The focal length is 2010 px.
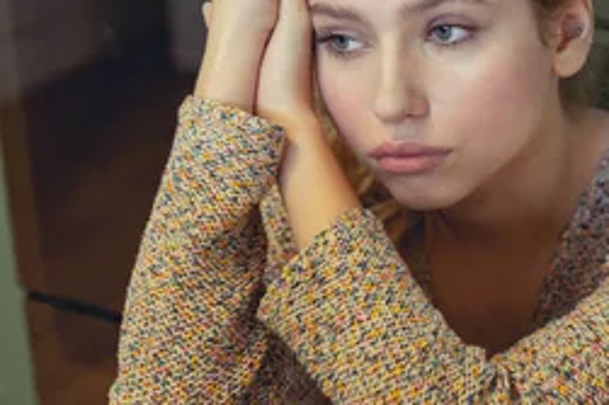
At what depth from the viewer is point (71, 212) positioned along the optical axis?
176cm

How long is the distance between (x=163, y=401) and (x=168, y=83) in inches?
14.7

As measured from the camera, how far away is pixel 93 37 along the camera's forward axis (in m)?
1.66

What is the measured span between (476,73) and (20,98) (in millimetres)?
576

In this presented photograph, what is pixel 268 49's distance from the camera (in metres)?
1.34

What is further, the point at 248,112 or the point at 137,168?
the point at 137,168

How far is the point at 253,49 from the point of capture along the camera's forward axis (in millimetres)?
1341

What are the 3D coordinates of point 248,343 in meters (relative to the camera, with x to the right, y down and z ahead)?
(-0.04, 0.09, 1.35)

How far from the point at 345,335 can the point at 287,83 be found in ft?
0.61

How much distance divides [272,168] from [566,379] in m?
0.24

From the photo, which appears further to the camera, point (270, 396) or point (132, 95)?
point (132, 95)

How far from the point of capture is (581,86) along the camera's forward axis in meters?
1.45

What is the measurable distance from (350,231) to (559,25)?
0.20 metres

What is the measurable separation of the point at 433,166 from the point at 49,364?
667 millimetres

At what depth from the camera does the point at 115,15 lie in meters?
1.64

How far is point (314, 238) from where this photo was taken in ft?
4.19

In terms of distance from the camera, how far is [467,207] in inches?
57.1

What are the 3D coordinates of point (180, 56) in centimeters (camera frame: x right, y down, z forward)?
(-10, -12, 161)

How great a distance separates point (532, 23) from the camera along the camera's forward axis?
1307mm

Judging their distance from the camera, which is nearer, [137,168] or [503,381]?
[503,381]

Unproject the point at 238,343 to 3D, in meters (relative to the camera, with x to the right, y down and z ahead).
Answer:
(-0.04, 0.09, 1.34)
